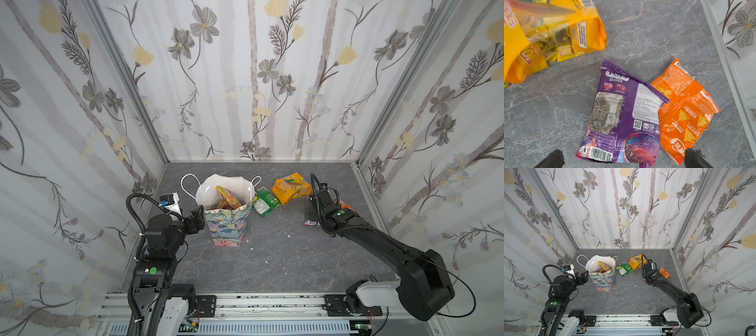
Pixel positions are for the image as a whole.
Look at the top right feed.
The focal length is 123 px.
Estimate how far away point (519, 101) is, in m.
0.20
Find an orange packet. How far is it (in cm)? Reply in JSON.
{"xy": [687, 114], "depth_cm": 23.0}
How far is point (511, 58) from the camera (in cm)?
14.5
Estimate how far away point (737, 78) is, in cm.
35.8
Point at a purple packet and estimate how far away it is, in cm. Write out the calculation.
Position in the image: (623, 118)
Opposite edges: (592, 109), (659, 128)
Size in the image = √((659 - 592)² + (128 - 109)²) = 70 px
Physical size ≈ 10.7 cm
Depth = focal length · physical size / size in the image = 123 · 10.7 / 70 = 18.8 cm
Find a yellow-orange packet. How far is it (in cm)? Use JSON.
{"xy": [538, 29], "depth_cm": 14.7}
